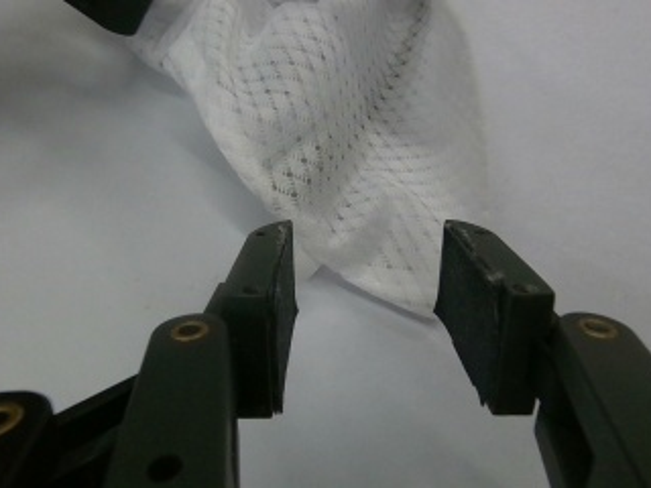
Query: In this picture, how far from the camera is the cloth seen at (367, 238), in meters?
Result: 0.150 meters
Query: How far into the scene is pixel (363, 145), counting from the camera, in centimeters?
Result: 17.0 centimeters
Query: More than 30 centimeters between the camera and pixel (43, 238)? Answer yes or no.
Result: no
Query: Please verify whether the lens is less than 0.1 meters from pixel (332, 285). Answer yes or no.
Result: no
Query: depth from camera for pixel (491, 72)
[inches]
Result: 7.5 inches
